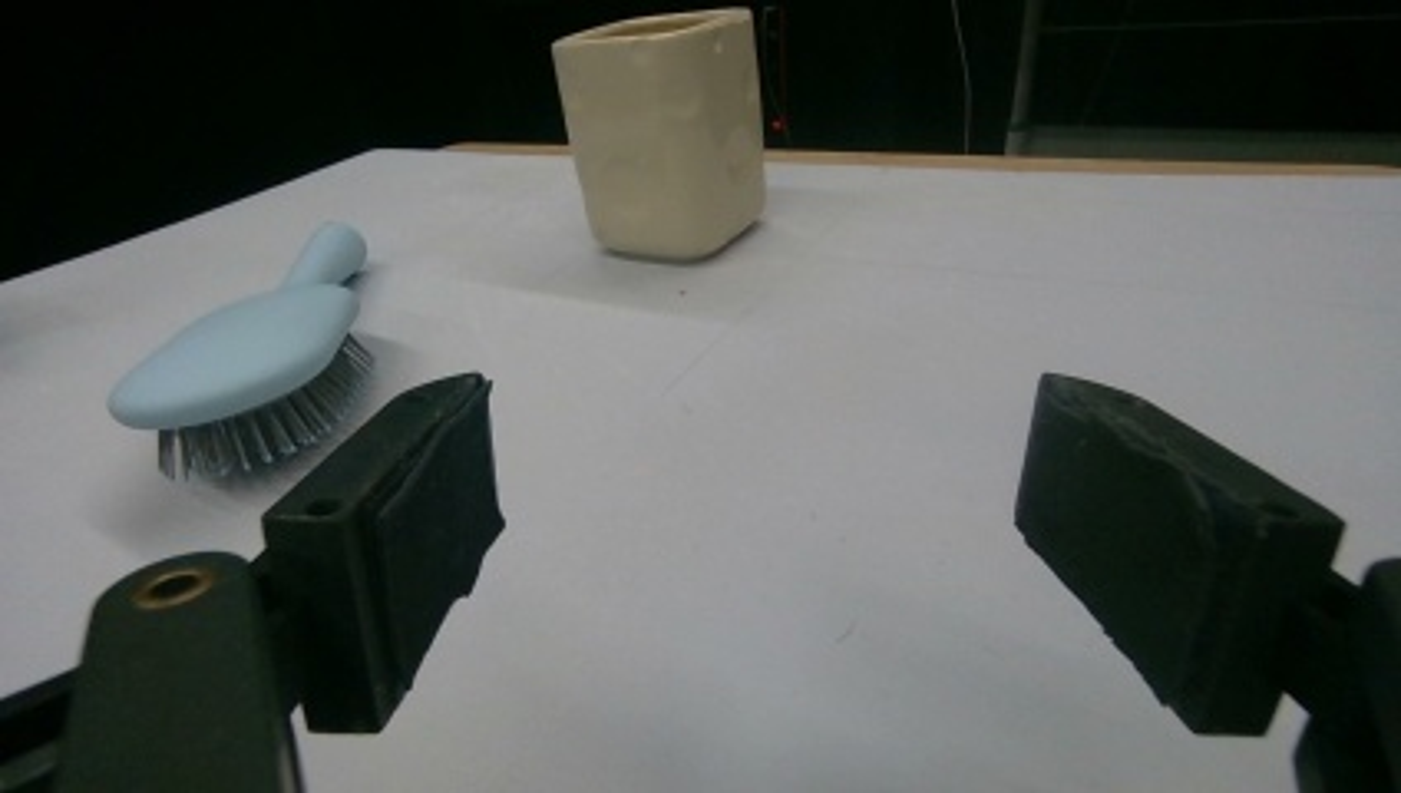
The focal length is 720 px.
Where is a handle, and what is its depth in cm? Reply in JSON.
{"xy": [332, 252], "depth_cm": 38.8}
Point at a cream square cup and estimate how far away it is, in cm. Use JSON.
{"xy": [655, 74], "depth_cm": 31.4}
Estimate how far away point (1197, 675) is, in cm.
7.2
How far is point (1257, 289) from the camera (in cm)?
27.7
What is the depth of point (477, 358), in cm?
31.3
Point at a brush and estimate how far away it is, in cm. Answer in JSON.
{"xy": [246, 388], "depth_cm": 23.2}
